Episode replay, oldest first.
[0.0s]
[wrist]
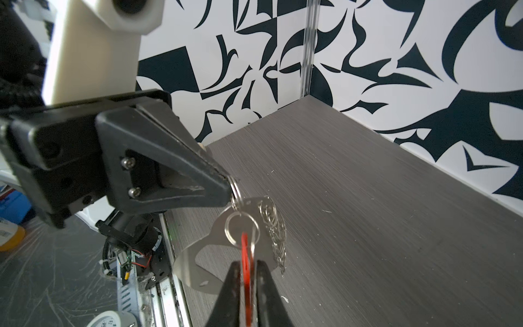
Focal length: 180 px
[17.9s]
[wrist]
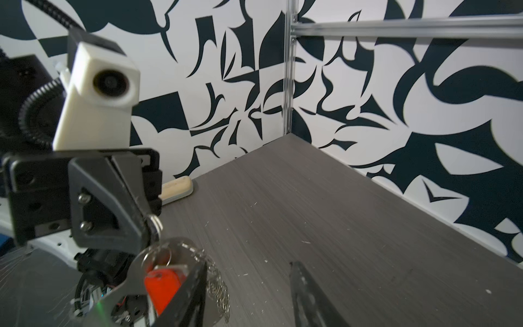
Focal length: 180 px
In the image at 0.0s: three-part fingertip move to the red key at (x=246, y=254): 1mm left, 8mm up, 2mm forward.
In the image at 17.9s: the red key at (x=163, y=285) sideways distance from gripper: 45mm left.
